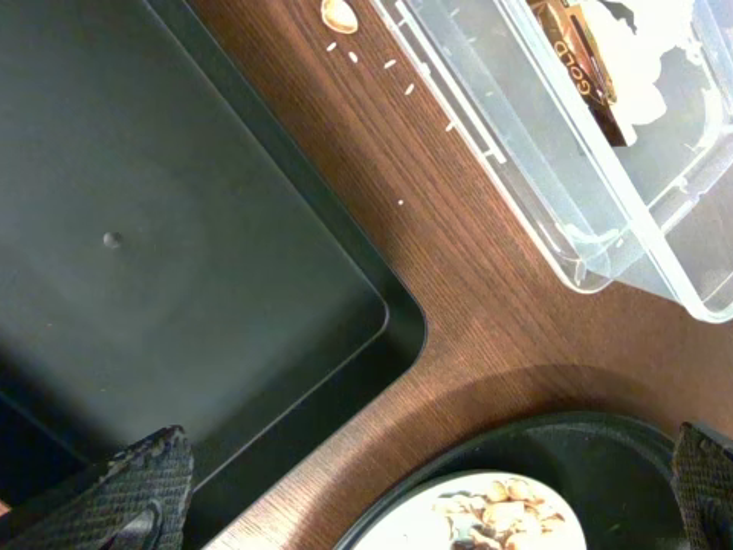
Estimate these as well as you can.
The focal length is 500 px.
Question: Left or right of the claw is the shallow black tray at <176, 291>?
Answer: left

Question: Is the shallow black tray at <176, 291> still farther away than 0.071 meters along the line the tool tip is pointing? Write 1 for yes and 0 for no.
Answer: 1

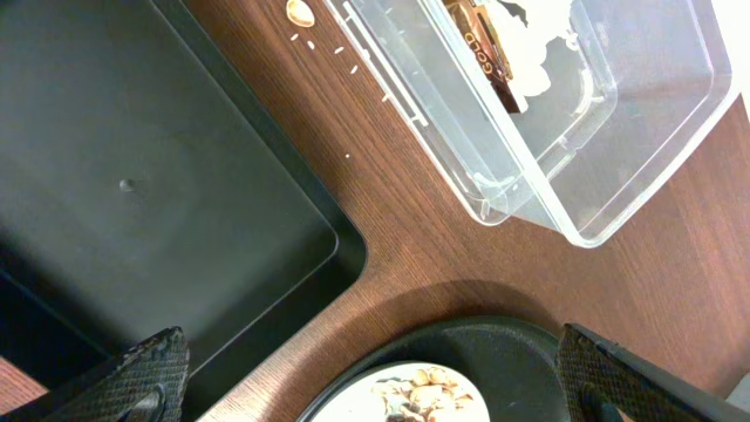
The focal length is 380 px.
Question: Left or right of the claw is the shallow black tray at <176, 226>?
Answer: left

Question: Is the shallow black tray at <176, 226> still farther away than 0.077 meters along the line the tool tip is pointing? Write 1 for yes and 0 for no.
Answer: 1

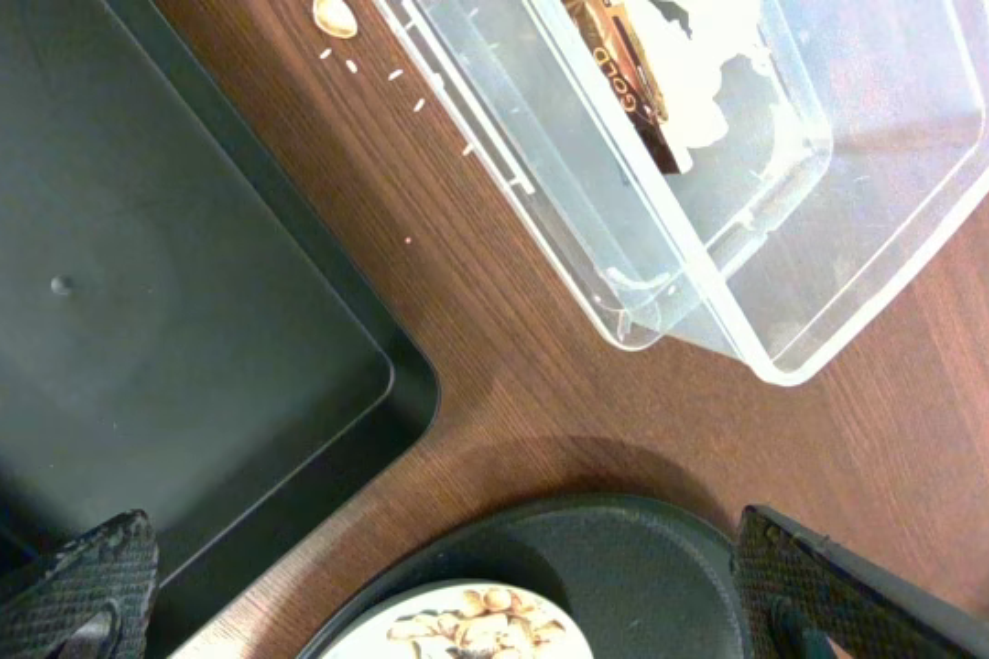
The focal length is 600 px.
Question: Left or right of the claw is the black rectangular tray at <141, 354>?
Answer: left

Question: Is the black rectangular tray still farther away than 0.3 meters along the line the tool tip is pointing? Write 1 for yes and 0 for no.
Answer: 0

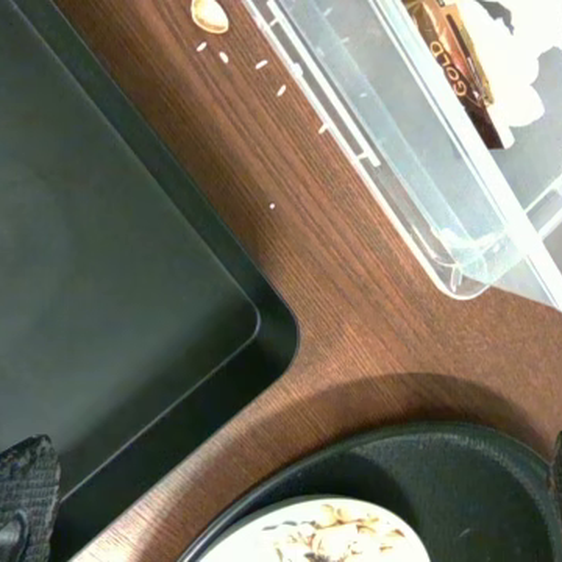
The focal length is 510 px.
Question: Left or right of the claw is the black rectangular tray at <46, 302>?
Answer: left

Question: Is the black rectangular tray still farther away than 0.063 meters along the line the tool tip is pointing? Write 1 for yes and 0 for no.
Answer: 1

